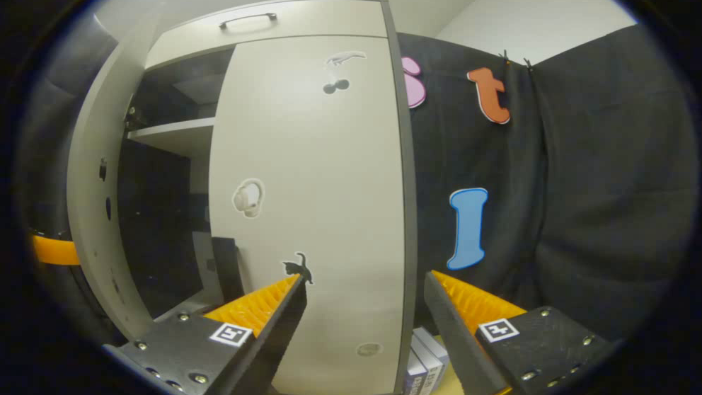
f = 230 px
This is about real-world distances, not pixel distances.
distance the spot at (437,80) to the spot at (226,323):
32.4 inches.
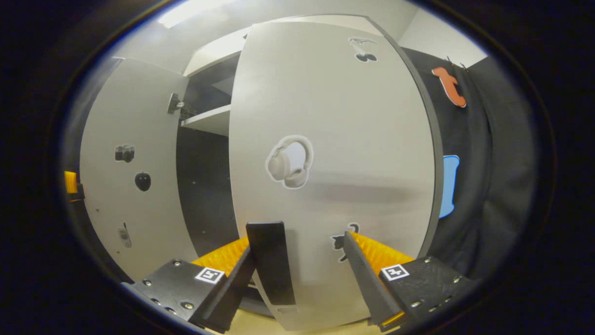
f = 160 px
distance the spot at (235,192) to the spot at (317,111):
5.8 inches.
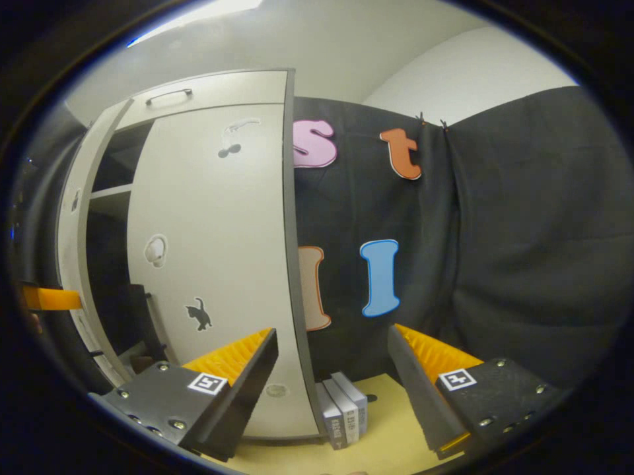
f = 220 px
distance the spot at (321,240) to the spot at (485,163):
31.4 inches.
